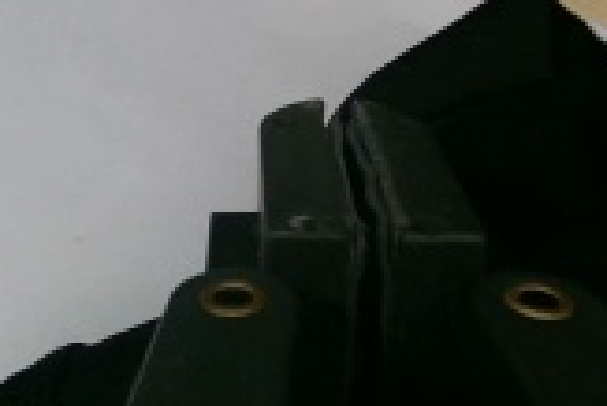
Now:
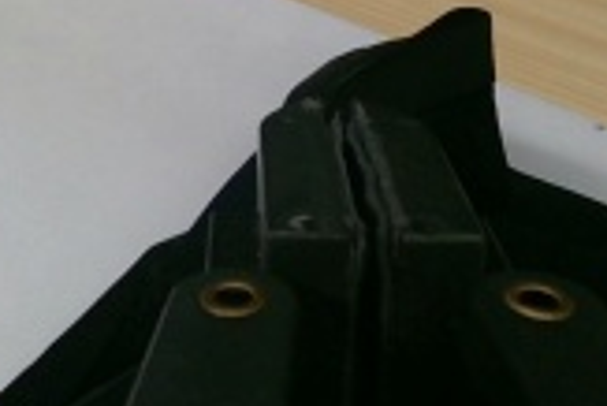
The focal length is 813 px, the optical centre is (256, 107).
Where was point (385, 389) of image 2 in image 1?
on the gripper
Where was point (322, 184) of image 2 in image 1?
on the gripper
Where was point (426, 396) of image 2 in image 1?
on the gripper
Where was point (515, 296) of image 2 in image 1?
on the gripper
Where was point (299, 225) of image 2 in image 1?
on the gripper
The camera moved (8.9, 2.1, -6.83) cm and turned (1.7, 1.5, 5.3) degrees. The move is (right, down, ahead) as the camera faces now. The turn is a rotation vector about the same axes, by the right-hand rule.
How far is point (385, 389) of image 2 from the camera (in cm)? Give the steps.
Same point in image 1: it moves with the camera, so can't triangulate
Depth ≈ 7.9 cm
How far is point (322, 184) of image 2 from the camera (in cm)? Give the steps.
Same point in image 1: it moves with the camera, so can't triangulate
Depth ≈ 8.8 cm
